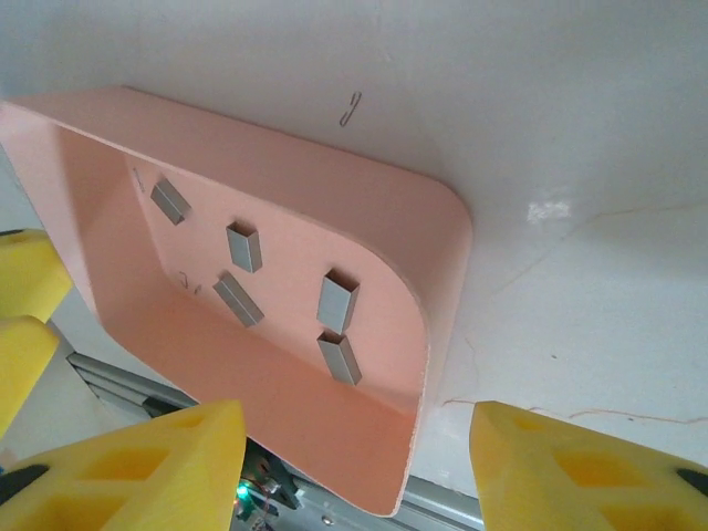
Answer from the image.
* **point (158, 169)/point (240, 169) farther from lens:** Point (158, 169).
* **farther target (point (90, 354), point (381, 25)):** Point (90, 354).
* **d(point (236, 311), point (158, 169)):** 76 mm.
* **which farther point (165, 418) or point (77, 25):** Point (77, 25).
